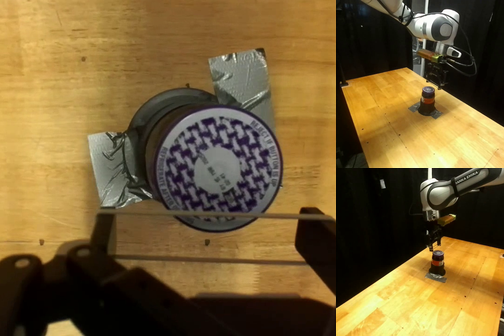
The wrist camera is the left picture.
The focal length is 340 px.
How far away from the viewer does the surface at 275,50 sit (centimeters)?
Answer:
Its depth is about 30.1 centimeters.
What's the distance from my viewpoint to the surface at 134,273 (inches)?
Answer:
I'd estimate 3.7 inches.
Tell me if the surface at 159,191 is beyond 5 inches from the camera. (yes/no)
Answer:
Yes
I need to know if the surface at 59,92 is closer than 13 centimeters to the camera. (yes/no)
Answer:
No
